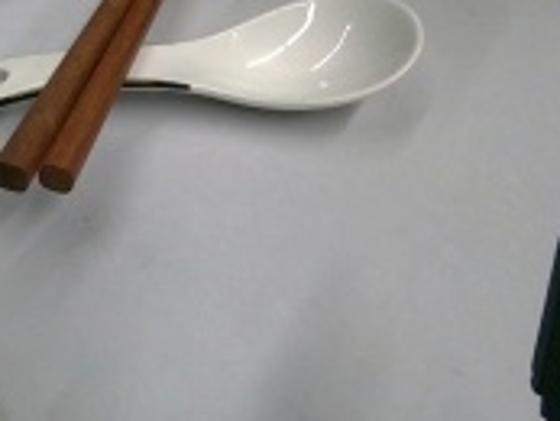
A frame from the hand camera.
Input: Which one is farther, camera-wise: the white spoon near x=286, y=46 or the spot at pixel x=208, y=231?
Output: The white spoon near x=286, y=46 is more distant.
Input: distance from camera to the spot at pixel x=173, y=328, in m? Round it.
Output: The depth is 0.15m.
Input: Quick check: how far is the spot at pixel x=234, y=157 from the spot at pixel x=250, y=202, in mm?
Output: Roughly 15mm in a straight line.
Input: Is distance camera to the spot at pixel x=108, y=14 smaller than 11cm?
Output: No
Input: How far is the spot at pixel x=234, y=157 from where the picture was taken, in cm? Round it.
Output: Roughly 19cm from the viewpoint.
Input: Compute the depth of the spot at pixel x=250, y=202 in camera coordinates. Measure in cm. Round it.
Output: 18cm.
